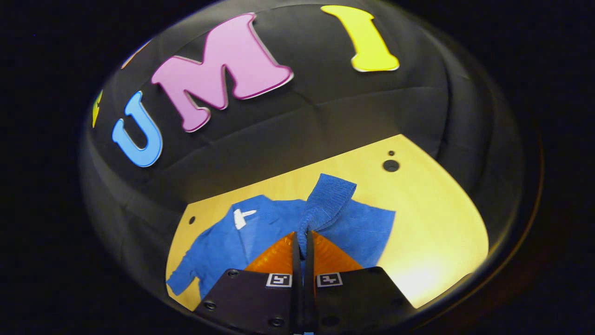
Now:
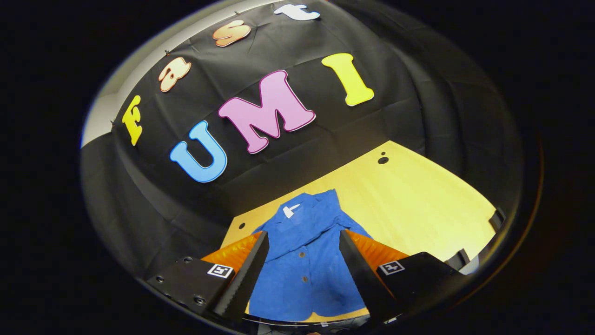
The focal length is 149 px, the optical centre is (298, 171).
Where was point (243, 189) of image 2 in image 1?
[188, 177]
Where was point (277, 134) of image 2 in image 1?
[222, 103]
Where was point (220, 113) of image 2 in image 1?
[153, 79]
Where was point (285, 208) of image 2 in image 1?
[237, 212]
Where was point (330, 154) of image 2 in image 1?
[309, 141]
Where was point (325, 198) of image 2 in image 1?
[287, 214]
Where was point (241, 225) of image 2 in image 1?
[192, 219]
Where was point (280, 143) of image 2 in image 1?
[229, 118]
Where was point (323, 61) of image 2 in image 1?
[325, 8]
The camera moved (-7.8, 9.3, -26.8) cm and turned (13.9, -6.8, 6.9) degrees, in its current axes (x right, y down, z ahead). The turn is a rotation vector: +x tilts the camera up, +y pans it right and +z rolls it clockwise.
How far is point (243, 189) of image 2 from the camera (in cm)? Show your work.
Match in image 1: (188, 177)
Lens distortion: too large to triangulate
Estimated depth: about 79.3 cm
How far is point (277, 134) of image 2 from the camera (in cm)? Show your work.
Match in image 1: (222, 103)
Lens distortion: too large to triangulate
Estimated depth: about 64.3 cm
